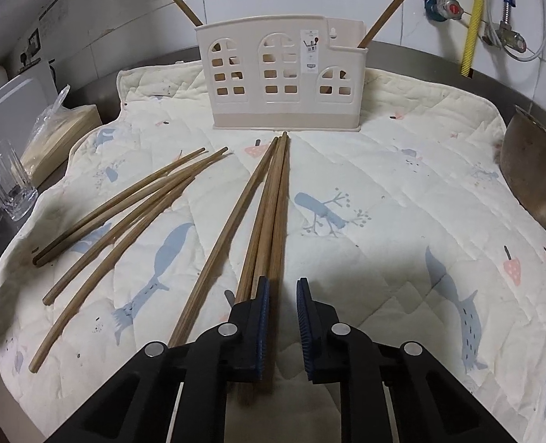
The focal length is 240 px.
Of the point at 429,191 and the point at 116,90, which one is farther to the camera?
the point at 116,90

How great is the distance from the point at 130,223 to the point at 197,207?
65mm

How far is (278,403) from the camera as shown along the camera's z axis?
0.091 m

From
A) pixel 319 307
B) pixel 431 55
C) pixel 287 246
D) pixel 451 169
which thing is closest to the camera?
pixel 319 307

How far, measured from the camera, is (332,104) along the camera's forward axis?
249 millimetres

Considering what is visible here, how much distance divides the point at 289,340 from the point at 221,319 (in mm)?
40

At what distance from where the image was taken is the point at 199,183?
0.216 m

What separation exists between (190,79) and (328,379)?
443mm

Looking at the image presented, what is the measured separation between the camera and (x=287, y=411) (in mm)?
88

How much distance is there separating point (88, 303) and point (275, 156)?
0.211m

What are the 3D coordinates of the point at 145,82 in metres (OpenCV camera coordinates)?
(-0.249, -0.269, 0.357)

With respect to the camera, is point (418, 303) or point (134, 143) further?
point (134, 143)

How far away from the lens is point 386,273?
13.7 centimetres

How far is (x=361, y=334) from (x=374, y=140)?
24.8 centimetres

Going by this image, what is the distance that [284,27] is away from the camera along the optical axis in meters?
0.185

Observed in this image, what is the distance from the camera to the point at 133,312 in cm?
12.9

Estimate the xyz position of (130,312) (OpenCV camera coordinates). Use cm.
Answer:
(-9.4, 5.9, 12.9)

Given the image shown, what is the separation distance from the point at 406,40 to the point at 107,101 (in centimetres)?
63.6

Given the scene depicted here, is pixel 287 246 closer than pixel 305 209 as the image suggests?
Yes

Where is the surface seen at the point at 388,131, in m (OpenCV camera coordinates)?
(0.152, -0.120, 0.274)

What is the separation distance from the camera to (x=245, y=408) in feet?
0.296

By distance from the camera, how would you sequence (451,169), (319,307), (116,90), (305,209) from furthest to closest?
(116,90)
(451,169)
(305,209)
(319,307)

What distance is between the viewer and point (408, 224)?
16.2cm
